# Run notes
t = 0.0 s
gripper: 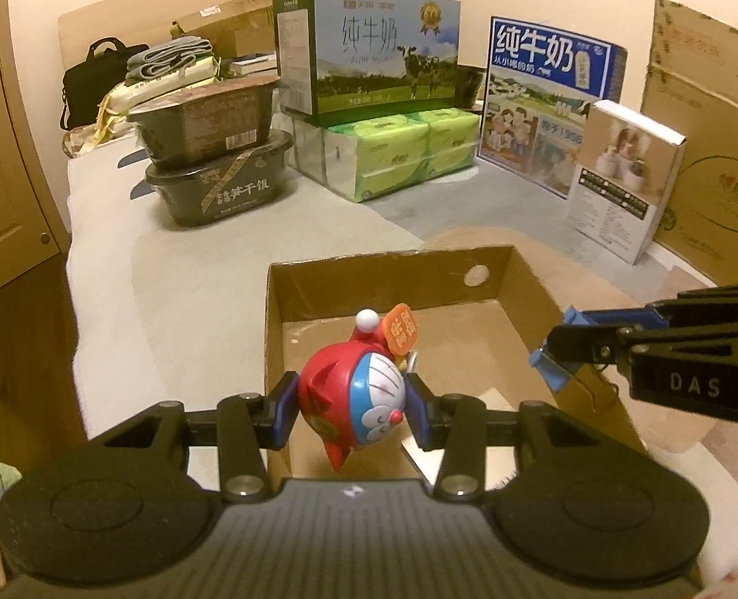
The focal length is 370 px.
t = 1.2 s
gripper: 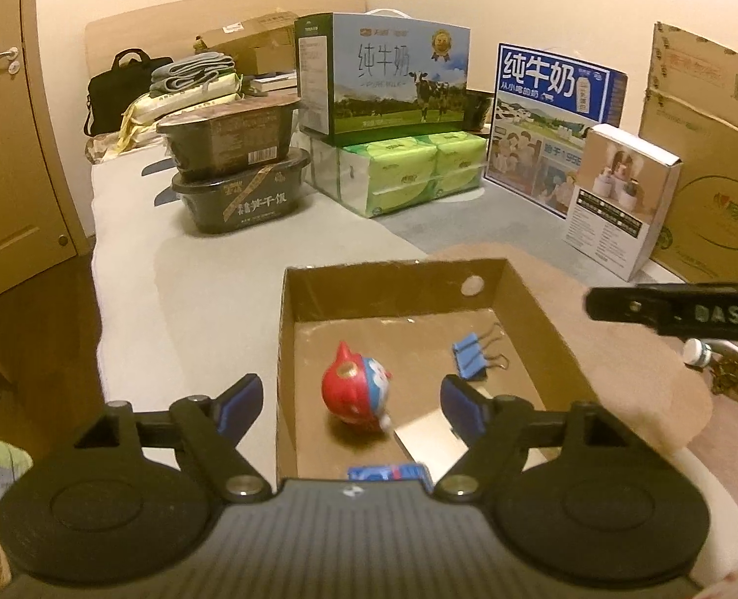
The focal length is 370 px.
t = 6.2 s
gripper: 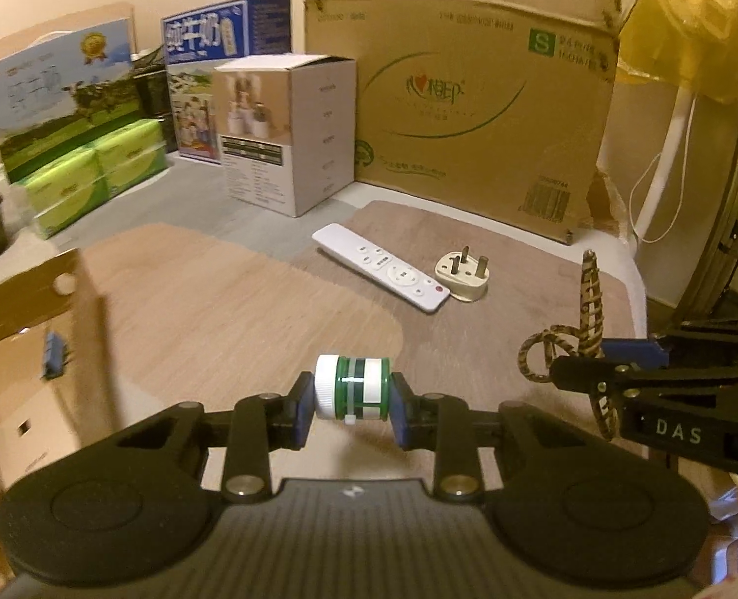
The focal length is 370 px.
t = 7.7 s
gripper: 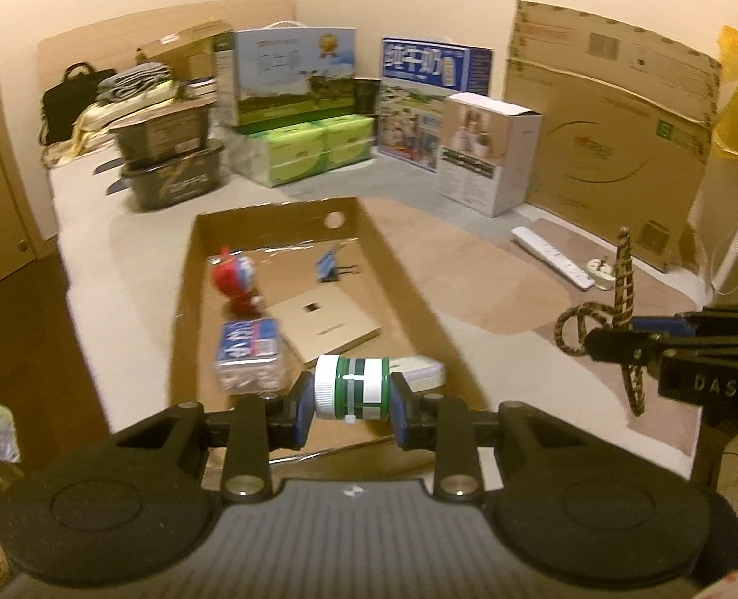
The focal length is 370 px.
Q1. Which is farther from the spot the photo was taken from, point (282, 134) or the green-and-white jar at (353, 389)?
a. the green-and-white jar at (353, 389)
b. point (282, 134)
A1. b

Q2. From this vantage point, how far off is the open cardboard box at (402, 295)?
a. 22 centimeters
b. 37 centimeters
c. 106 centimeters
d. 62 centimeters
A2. b

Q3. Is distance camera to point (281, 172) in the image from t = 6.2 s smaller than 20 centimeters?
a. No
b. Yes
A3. a

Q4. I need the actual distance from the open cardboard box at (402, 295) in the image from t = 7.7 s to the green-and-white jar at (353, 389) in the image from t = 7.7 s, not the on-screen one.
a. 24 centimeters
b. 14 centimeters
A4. a

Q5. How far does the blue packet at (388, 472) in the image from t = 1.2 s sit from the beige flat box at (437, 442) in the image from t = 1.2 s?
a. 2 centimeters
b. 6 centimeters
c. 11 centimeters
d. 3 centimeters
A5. b

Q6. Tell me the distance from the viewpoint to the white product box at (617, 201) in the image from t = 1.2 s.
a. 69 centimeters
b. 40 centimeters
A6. b

